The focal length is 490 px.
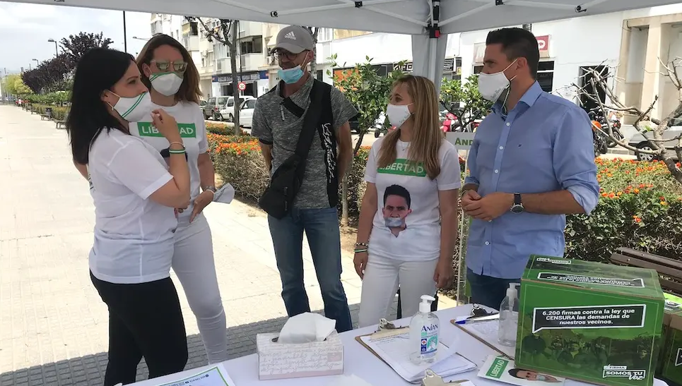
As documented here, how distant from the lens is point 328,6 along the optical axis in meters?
3.14

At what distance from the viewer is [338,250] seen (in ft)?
9.19

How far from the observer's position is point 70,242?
19.9ft

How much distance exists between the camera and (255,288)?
4.62 metres

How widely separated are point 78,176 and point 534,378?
1146cm

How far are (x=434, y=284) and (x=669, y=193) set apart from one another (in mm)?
2842

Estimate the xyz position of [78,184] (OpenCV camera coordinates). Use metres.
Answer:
(-5.33, -0.17, 10.02)

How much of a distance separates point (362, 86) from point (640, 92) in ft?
54.4

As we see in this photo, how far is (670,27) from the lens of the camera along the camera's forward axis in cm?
1715

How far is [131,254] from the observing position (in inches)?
69.6

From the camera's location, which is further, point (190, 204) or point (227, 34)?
point (227, 34)

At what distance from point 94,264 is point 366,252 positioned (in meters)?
1.27

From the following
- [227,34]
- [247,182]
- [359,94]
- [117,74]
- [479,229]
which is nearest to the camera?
[117,74]

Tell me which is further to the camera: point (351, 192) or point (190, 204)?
point (351, 192)

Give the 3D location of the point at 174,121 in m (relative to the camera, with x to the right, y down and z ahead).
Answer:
(-0.64, -0.27, 1.88)

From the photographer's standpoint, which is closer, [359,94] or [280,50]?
[280,50]

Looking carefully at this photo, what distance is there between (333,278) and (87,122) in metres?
1.55

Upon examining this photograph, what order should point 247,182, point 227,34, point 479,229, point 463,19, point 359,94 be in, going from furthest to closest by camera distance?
point 227,34 → point 247,182 → point 359,94 → point 463,19 → point 479,229

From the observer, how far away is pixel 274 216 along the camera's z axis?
2.69 metres

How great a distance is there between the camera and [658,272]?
2.24 meters

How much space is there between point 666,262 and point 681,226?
5.04 feet

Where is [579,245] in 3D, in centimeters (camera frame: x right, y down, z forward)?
(179, 40, 371)

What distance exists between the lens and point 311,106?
2.66 metres
